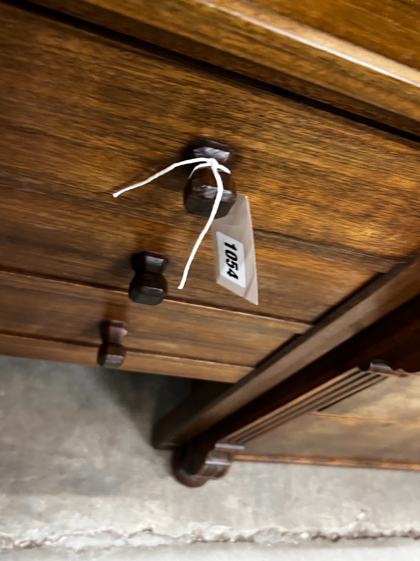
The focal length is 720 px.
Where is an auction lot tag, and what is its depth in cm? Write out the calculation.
Pixel: (236, 250)
Edges: (236, 196), (239, 295)
Span in the image = sqrt((239 - 236)^2 + (295 - 196)^2) = 99 px
Physical span: about 5.8 cm
Depth = focal length * physical span / span in the image = 720 * 5.8 / 99 = 42.2 cm
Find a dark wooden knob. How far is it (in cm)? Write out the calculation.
Pixel: (207, 180)
Edges: (207, 217), (211, 140)
Span in the image = sqrt((211 - 207)^2 + (217 - 140)^2) = 77 px
Physical span: about 4.2 cm
Depth = focal length * physical span / span in the image = 720 * 4.2 / 77 = 39.3 cm
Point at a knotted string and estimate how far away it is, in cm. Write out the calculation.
Pixel: (215, 203)
Edges: (181, 289), (194, 157)
Span in the image = sqrt((194 - 181)^2 + (289 - 157)^2) = 133 px
Physical span: about 7.1 cm
Depth = focal length * physical span / span in the image = 720 * 7.1 / 133 = 38.4 cm
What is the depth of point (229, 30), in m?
0.336
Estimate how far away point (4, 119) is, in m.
0.379
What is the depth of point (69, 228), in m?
0.455
